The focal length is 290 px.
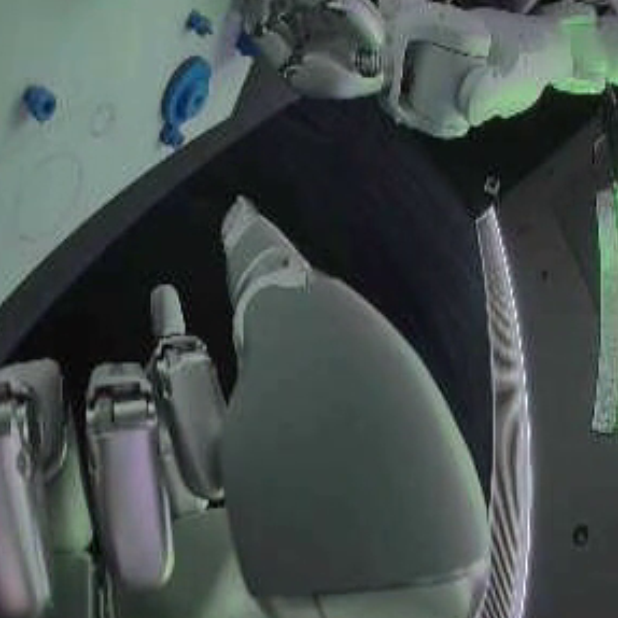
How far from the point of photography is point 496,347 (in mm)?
1609

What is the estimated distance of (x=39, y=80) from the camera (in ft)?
0.302

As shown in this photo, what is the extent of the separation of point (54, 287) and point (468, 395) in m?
1.565

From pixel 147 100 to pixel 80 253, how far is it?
0.155 m

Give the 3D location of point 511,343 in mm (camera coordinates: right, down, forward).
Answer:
(1235, 141, 1555)

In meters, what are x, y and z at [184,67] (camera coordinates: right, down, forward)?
(-0.104, -0.179, 0.215)

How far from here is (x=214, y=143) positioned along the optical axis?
428 mm

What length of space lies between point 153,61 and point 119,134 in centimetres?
5.8

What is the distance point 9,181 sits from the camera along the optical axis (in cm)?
10.7

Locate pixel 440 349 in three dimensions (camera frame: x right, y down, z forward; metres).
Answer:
(0.608, 0.141, 1.280)

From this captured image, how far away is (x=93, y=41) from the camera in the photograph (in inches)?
4.48

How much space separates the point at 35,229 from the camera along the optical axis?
0.499 feet

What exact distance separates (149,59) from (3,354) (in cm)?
26.4

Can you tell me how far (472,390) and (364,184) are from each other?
981mm

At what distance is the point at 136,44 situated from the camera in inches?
5.84

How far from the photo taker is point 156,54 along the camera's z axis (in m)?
0.175

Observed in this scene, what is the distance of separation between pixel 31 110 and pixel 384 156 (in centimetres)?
180.2

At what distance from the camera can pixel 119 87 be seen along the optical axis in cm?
16.0
